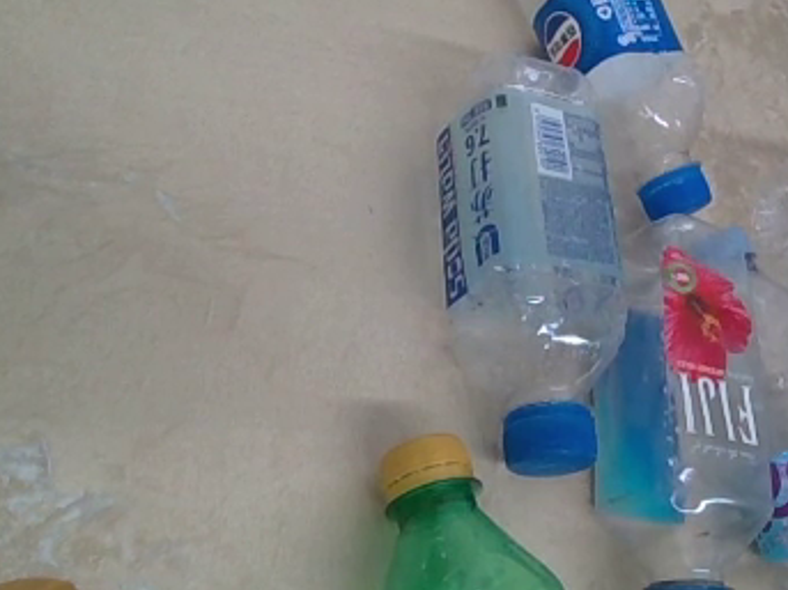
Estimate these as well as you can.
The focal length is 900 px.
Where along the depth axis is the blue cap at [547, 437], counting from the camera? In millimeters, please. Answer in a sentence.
The distance from the camera to the blue cap at [547, 437] is 303 millimeters.
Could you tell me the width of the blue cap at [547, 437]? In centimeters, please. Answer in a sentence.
The true width of the blue cap at [547, 437] is 3.2 centimeters.
